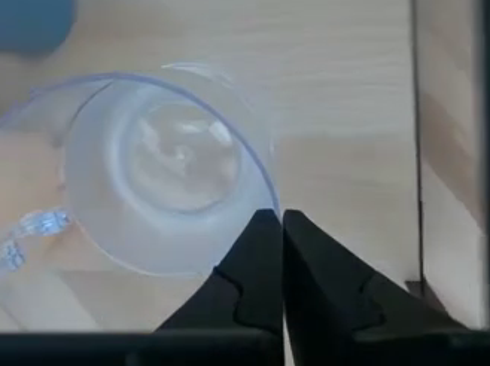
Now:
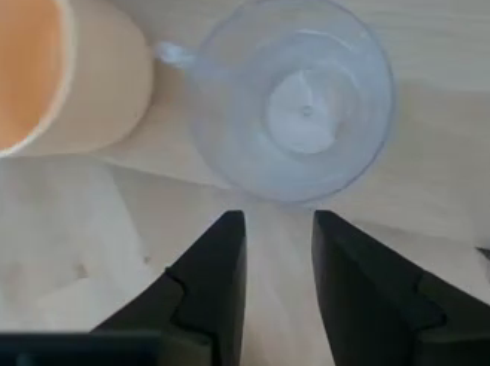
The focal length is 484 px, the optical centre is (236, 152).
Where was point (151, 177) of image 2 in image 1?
[96, 268]
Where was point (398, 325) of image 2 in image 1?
on the gripper
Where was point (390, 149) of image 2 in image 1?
[298, 201]
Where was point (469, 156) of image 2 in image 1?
[371, 193]
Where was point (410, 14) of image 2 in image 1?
[286, 72]
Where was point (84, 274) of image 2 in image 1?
out of view
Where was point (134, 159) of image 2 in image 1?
[67, 260]
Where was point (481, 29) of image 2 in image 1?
[353, 73]
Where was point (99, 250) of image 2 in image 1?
hidden
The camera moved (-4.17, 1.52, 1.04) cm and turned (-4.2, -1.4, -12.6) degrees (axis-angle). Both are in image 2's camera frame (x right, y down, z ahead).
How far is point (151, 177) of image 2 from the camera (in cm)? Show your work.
Same point in image 1: (96, 268)
Lens distortion: small
With the camera's turn undone = (96, 268) rotated by (4.2, 1.4, 12.6) degrees = (93, 199)
Disparity in x = 93 − 151 = -58 px
Pixels from centre = 93 − 236 = -143 px
Depth = (focal length × move right − pixels from centre × move ahead) ÷ disparity = (484 × (-4.17) − (-143) × 1.04) ÷ (-58) = (-2018.28 − (-148.72)) ÷ (-58) = -1869.56 ÷ (-58) = 32.2 cm
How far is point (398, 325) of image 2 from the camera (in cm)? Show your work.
Same point in image 1: it moves with the camera, so can't triangulate
Depth ≈ 6.2 cm
